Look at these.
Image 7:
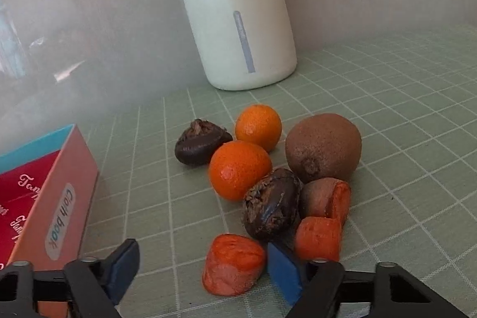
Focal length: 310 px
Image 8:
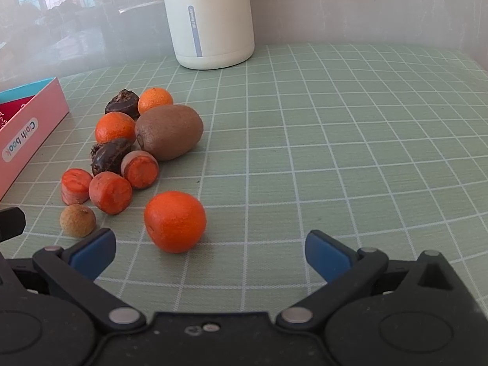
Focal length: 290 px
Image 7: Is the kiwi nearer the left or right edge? Right.
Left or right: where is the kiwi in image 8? Left.
